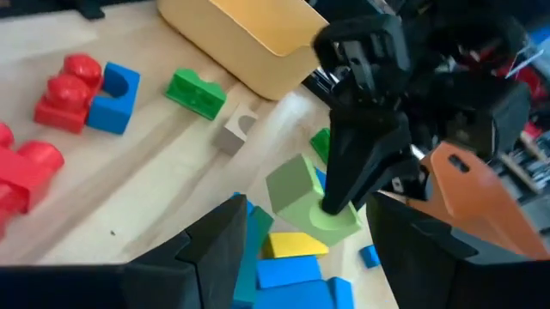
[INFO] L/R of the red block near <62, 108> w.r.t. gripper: Left
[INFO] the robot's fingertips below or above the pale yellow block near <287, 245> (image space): Above
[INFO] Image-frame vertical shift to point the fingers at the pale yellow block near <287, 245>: Down
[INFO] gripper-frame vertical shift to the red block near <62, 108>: 1.5 centimetres up
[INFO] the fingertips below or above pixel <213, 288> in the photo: Above
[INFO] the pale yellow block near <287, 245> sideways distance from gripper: 0.1 centimetres to the left
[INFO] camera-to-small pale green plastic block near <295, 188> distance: 15.6 centimetres
